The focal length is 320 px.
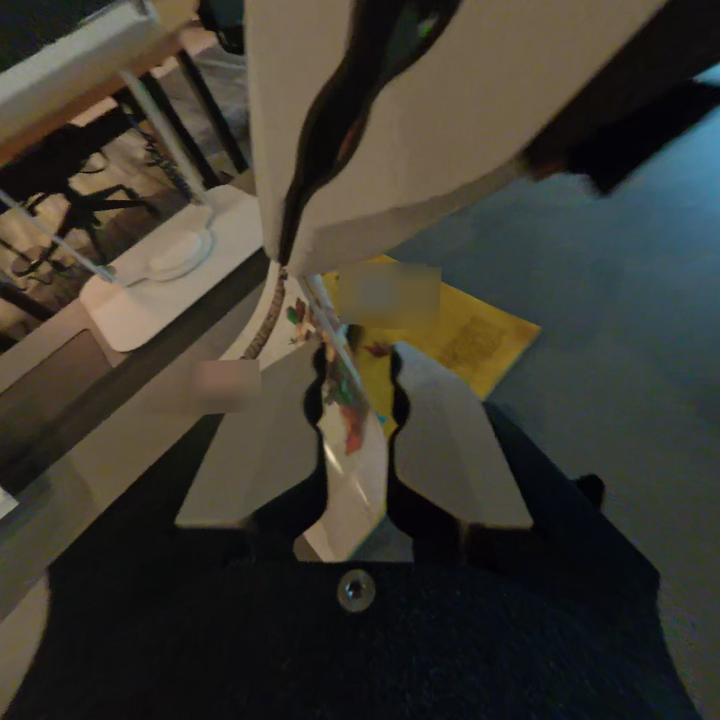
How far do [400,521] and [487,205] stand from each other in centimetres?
30.4

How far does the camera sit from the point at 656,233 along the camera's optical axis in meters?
0.239

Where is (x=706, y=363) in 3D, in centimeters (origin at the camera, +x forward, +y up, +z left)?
(18.7, -0.3, -20.0)

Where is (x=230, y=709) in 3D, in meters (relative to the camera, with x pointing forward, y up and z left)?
(0.037, -0.042, 0.015)

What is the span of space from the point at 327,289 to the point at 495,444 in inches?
9.19

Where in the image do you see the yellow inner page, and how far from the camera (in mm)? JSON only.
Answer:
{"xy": [468, 336], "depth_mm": 230}

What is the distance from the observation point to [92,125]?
3.849 feet

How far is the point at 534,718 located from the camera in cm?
3.7

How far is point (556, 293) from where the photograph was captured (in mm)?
234

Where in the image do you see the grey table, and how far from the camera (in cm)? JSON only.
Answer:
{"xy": [601, 357], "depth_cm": 20.3}

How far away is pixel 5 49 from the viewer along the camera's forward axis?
0.717ft

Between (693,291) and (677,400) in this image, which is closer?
(677,400)

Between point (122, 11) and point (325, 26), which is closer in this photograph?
point (325, 26)

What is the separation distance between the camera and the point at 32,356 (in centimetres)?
35.1

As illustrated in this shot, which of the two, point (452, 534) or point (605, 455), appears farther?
point (605, 455)

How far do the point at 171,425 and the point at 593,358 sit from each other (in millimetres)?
308

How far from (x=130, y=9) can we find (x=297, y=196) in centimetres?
31.5

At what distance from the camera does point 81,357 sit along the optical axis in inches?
12.99

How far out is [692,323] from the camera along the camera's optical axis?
200 millimetres
